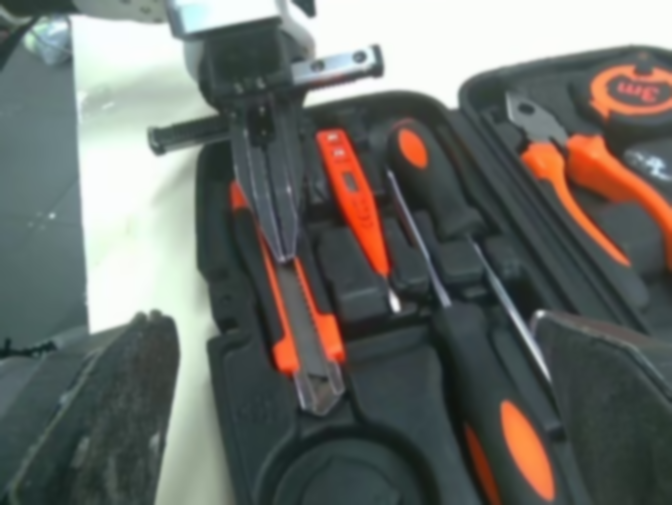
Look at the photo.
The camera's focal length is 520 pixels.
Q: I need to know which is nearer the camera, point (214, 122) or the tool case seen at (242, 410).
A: The tool case seen at (242, 410)
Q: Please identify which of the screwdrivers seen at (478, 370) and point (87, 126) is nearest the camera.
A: The screwdrivers seen at (478, 370)
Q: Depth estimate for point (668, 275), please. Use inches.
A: 8.9 in
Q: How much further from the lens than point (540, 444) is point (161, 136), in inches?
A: 4.0 in
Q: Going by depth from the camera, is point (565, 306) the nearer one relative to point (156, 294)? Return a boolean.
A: True
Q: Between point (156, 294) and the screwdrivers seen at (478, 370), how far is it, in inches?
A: 6.1 in
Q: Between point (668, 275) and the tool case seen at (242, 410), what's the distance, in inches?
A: 7.4 in
